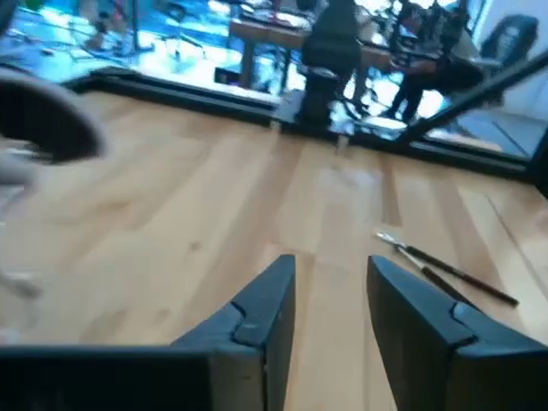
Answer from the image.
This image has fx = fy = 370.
Input: How far off is point 501,56 from whoever took this picture?
1) 257.5 centimeters
2) 394.0 centimeters
3) 602.8 centimeters
Output: 1
Input: how far point 37,308 from point 113,142
1) 59.6 centimeters
2) 27.1 centimeters
3) 287.1 centimeters
4) 130.8 centimeters
Output: 2
Input: Estimate the true distance between point 30,169 and point 501,56.
1) 694.9 centimeters
2) 317.1 centimeters
3) 469.4 centimeters
4) 214.2 centimeters
Output: 2
